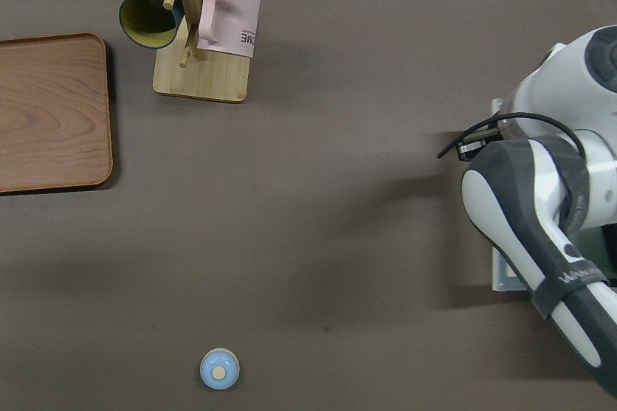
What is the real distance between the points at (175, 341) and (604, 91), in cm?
66.3
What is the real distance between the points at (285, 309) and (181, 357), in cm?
19.2
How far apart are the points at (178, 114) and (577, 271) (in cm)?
63.9
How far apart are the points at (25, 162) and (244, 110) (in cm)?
38.3
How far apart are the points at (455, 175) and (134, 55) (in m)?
0.589
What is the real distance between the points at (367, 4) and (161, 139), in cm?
43.3
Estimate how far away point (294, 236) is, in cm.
85.0
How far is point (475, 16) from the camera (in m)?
0.883
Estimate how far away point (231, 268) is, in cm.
84.4
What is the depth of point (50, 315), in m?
0.838
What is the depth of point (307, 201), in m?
0.856
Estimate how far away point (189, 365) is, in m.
0.829
